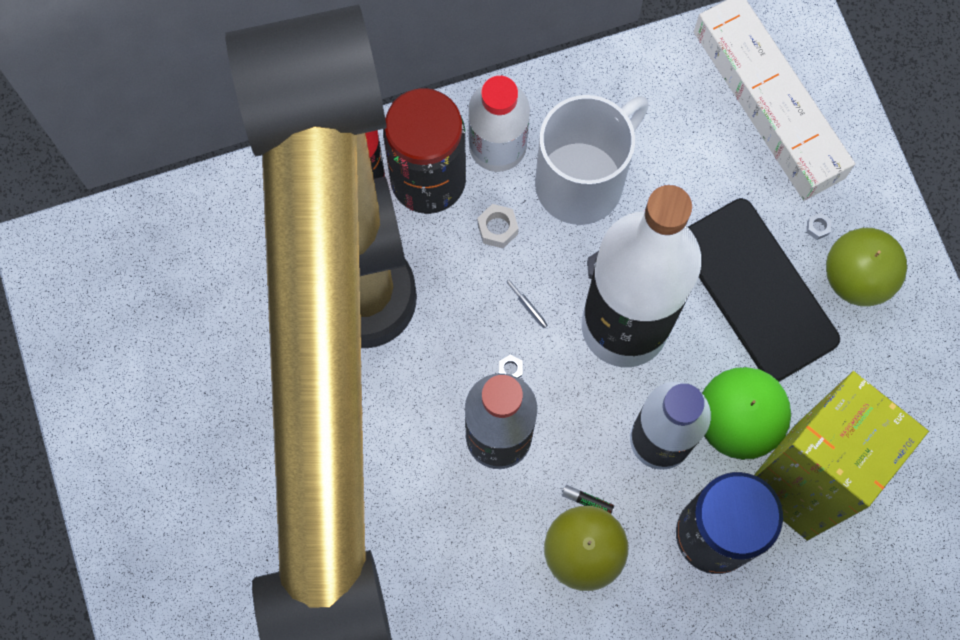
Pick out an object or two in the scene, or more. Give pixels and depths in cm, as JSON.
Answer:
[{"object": "bottle", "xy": [500, 420], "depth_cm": 109.3}]

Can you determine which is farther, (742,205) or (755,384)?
(742,205)

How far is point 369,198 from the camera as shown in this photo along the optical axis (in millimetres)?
978

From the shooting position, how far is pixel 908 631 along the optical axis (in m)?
1.192

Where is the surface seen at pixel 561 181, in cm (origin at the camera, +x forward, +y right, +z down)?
(119.9, 6.7, -11.4)

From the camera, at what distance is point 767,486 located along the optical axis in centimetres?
110.2

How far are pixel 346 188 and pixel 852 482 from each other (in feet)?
1.440

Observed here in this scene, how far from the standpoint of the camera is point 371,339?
1.224m

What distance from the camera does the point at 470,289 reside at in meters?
1.268

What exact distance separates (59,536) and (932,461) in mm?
1151

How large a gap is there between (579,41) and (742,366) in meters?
0.942

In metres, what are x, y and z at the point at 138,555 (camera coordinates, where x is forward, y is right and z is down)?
(1.207, -0.282, 0.195)

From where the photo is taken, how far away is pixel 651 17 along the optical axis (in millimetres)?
2091

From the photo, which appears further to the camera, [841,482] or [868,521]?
[868,521]

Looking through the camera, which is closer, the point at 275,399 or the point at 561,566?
the point at 275,399

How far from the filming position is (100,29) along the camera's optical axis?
5.373 ft

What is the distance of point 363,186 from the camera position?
94.0cm

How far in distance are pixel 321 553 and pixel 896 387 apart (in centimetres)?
59.4
